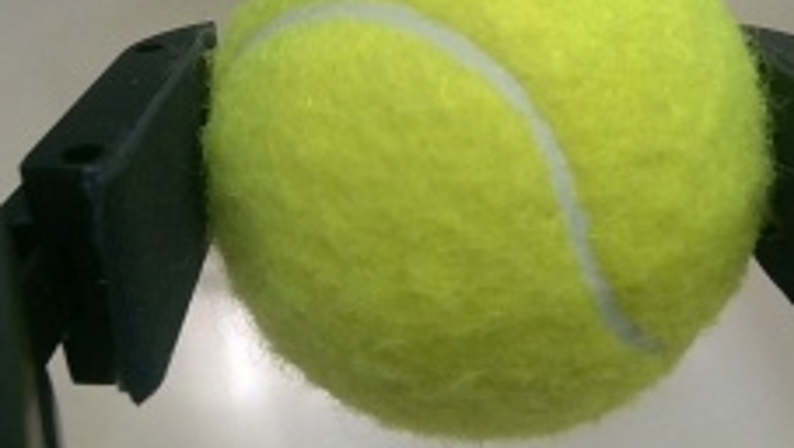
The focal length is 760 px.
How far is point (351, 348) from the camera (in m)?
0.086
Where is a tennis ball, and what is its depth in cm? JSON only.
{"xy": [487, 134], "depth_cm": 7.7}
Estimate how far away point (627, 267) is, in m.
0.081
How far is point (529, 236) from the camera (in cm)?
7.9
